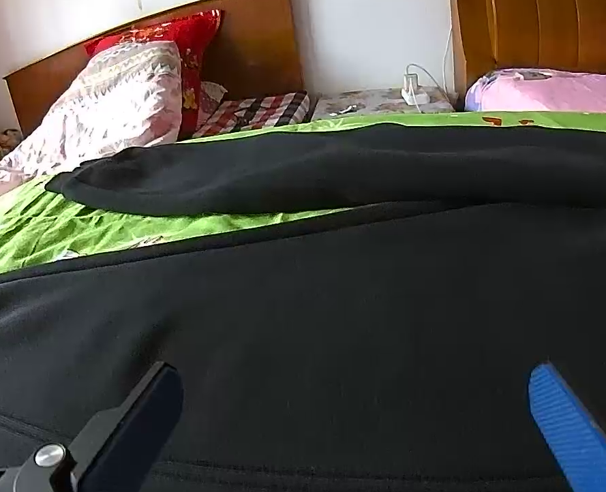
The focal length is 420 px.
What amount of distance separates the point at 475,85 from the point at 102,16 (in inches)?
61.77

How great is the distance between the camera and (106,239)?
0.362 m

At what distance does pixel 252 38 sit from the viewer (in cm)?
148.5

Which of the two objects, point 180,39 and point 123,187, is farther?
point 180,39

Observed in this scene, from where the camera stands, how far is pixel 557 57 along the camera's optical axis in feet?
4.012

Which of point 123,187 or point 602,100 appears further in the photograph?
point 602,100

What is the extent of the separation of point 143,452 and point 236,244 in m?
0.219

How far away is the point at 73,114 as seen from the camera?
1.262 meters

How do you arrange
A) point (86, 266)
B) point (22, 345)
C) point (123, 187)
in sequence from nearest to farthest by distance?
1. point (22, 345)
2. point (86, 266)
3. point (123, 187)

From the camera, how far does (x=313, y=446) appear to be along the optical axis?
0.157m

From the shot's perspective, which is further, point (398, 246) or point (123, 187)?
point (123, 187)

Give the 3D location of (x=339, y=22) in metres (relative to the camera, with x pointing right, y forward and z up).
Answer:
(0.120, 1.454, 0.861)

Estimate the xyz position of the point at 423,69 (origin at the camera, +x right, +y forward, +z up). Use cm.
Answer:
(45.8, 150.4, 70.0)

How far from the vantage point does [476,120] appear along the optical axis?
496 mm

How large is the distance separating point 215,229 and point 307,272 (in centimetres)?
10.8

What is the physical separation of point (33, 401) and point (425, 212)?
28.7cm

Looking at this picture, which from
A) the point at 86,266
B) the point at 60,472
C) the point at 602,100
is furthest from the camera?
the point at 602,100

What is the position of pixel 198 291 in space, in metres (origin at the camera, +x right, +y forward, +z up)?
(-0.067, 0.261, -0.028)

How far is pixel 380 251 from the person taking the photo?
0.867 feet

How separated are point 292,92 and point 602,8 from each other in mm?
1279

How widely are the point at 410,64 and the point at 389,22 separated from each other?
0.188m

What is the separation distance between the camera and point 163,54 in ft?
4.016

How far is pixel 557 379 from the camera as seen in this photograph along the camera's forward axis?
0.089 metres
